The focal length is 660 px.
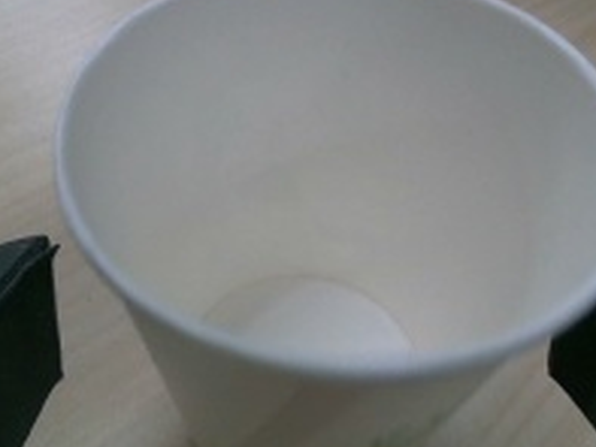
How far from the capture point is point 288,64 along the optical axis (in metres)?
0.096

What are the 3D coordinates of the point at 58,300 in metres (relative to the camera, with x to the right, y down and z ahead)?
(-0.059, 0.019, 0.157)

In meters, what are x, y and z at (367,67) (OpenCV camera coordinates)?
(0.010, -0.023, 0.098)

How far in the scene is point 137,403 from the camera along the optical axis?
0.466ft

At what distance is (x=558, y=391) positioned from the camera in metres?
0.152

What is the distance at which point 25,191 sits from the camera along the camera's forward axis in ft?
0.581

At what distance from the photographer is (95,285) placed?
160 mm

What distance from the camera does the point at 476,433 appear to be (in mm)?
145

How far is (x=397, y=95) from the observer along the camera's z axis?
9.9 cm

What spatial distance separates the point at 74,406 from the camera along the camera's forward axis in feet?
0.461

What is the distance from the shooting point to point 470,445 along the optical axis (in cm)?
14.3
